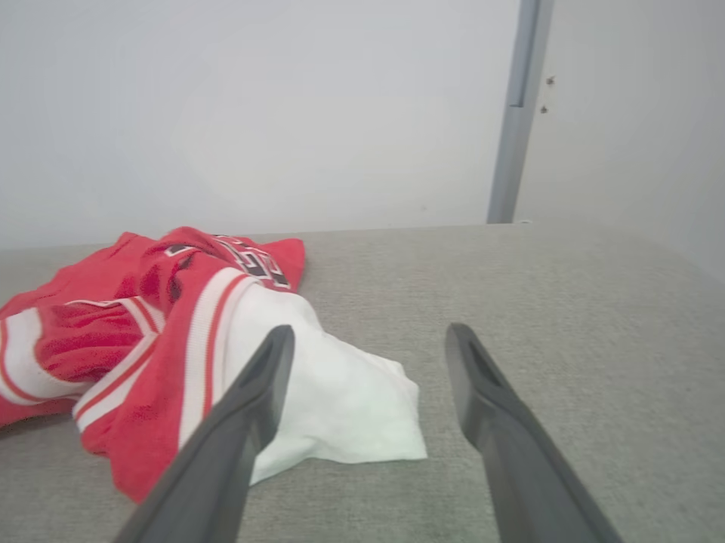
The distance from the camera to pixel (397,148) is 53.1cm.
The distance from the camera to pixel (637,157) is 60.4cm.
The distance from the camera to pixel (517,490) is 6.2cm.
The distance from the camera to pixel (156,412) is 17.0cm.
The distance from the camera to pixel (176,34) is 43.6cm.
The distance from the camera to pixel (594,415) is 19.7cm.
